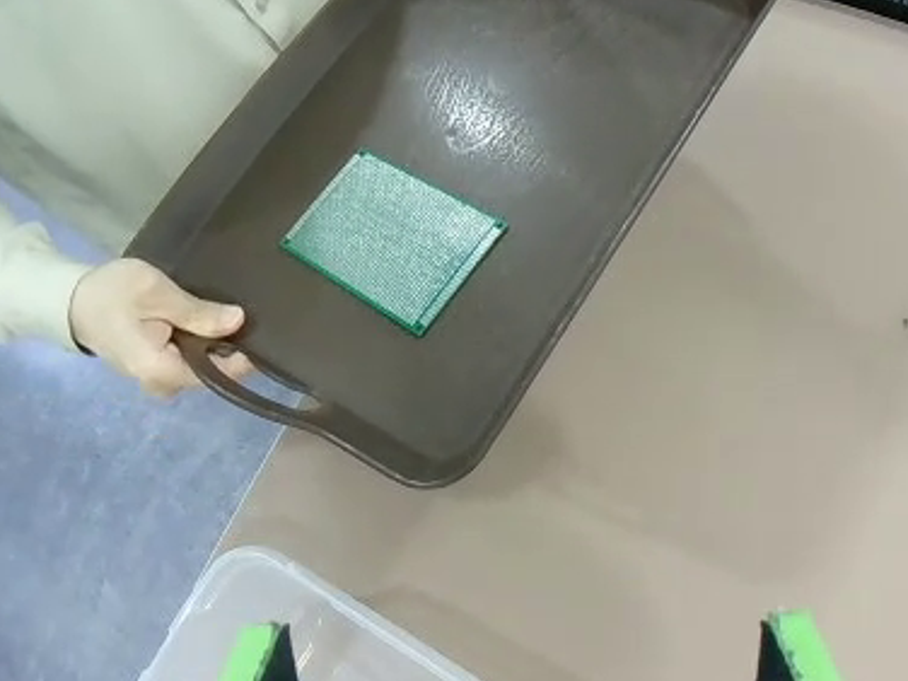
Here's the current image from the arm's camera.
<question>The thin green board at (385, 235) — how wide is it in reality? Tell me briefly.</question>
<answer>The thin green board at (385, 235): about 8.1 cm.</answer>
